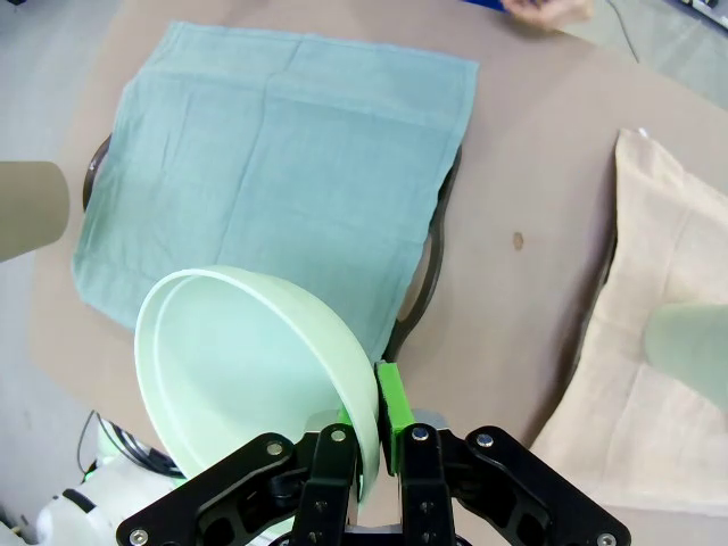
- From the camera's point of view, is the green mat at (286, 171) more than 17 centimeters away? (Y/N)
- Y
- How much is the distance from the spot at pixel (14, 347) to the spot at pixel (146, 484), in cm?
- The distance is about 172.9 centimeters.
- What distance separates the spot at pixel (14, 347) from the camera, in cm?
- Roughly 150.0 centimeters.
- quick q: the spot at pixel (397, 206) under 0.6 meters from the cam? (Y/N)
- Y
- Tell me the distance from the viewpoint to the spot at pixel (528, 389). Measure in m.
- Depth: 0.368 meters.
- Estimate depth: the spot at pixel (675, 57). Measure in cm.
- Maybe 83.9 centimeters.
